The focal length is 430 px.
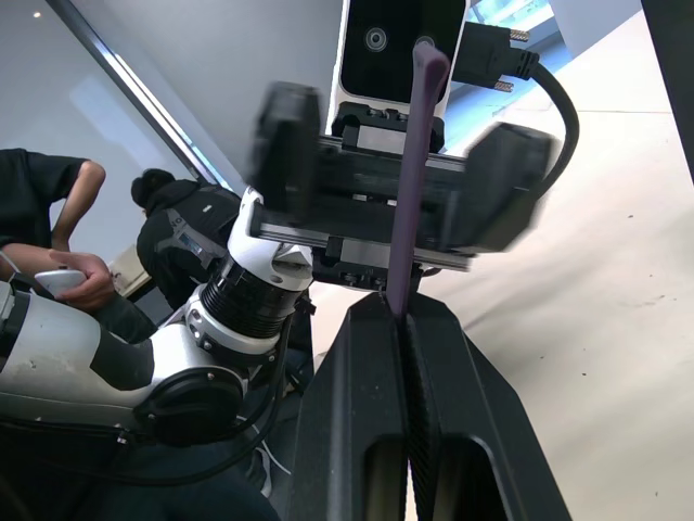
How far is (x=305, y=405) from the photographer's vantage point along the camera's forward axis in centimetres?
6.6

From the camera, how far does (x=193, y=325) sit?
26.7 centimetres

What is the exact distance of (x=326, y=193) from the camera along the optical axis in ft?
0.433

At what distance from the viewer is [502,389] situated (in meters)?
0.066

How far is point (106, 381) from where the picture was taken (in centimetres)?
24.4

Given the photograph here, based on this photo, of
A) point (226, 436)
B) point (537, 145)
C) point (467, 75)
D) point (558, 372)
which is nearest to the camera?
point (537, 145)

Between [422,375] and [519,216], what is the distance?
43 mm

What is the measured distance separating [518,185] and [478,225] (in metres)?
0.015

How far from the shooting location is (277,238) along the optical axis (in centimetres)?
13.3

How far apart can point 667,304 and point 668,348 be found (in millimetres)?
31

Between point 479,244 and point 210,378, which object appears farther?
point 210,378

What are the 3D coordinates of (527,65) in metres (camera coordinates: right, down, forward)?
(0.071, -0.077, 0.166)

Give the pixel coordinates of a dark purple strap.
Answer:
(413, 175)

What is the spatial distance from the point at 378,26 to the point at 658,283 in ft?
0.708

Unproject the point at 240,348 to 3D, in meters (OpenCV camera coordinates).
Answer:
(-0.066, 0.054, 0.261)

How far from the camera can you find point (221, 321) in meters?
0.259

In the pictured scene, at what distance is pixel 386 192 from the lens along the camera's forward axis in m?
0.129

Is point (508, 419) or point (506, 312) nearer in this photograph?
point (508, 419)
